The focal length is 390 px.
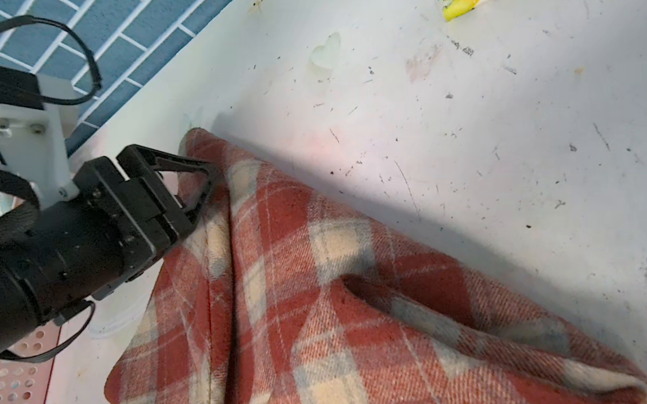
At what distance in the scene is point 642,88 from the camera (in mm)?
208

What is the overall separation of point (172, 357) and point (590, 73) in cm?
38.0

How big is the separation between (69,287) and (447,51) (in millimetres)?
305

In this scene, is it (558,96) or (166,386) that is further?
(166,386)

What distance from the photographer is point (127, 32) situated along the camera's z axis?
0.544 meters

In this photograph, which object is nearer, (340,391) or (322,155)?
(340,391)

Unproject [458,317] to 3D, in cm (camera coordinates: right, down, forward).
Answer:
(7.4, 5.9, 20.2)

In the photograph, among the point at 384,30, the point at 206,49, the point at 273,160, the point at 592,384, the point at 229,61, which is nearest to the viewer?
the point at 592,384

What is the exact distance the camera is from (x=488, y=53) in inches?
10.65

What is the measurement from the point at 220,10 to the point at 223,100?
150 millimetres

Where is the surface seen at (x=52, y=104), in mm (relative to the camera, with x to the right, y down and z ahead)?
(-185, -61, 294)

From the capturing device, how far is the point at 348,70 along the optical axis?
13.69 inches

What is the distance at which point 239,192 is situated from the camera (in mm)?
343

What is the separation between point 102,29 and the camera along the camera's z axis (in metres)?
0.536

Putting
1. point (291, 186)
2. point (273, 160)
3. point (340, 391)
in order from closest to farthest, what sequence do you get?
point (340, 391) → point (291, 186) → point (273, 160)

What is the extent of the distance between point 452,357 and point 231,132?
32.9 centimetres

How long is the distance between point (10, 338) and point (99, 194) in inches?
3.90

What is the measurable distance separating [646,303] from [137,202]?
0.322 meters

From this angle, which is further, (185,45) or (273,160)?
(185,45)

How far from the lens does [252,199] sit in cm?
32.1

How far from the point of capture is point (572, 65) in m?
0.234

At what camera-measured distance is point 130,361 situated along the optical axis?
15.59 inches

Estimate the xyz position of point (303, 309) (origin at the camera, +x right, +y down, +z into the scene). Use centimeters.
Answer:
(-1.2, 6.8, 25.6)
